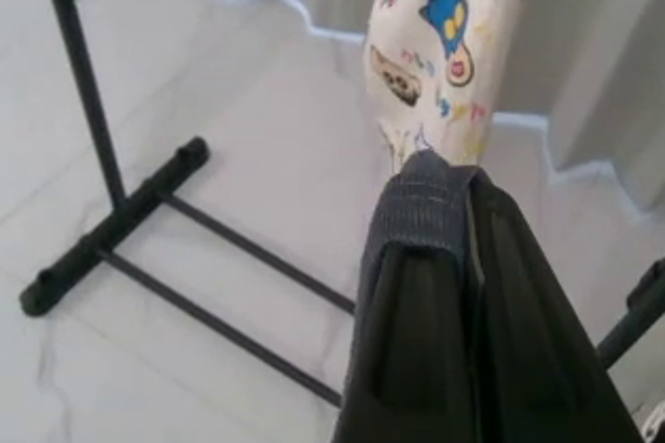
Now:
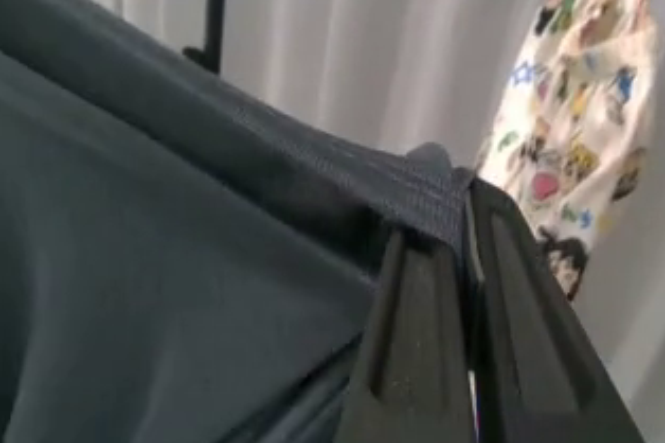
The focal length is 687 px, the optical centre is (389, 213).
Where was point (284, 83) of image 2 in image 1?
out of view
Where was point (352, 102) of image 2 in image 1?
out of view
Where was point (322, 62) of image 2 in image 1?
out of view
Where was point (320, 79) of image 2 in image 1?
out of view
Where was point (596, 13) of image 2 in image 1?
out of view
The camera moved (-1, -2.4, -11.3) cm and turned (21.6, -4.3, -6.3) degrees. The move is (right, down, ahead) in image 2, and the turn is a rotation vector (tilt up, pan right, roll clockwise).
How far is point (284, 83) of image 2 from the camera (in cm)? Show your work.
Same point in image 1: out of view, so can't triangulate
Estimated depth ≈ 160.3 cm
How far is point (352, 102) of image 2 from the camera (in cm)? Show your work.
Same point in image 1: out of view, so can't triangulate
Estimated depth ≈ 149.7 cm
